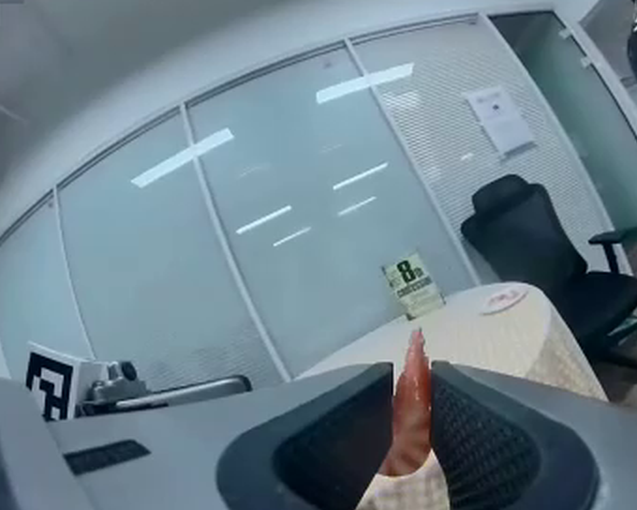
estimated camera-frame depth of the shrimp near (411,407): 10.1 cm.
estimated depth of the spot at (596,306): 74.9 cm.
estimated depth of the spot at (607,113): 137.9 cm.
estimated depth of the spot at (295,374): 143.3 cm.
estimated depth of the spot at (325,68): 156.3 cm.
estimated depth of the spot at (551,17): 143.8 cm.
